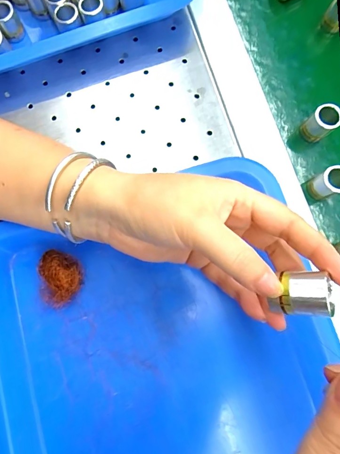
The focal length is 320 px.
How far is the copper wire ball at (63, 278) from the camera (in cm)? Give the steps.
Edge pixels: (56, 249), (56, 307)
True span: about 4.8 cm
Span in the image = 307 - 249 = 58 px
Depth = focal length * true span / span in the image = 320 * 4.8 / 58 = 26.5 cm
